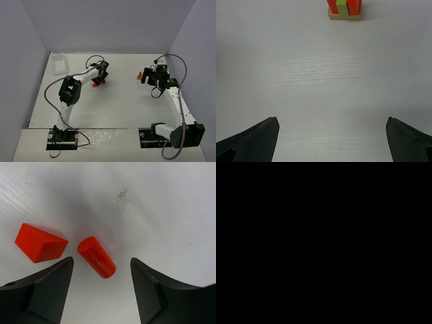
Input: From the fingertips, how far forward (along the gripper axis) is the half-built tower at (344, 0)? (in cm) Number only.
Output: 16.6
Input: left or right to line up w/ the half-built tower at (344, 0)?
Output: right
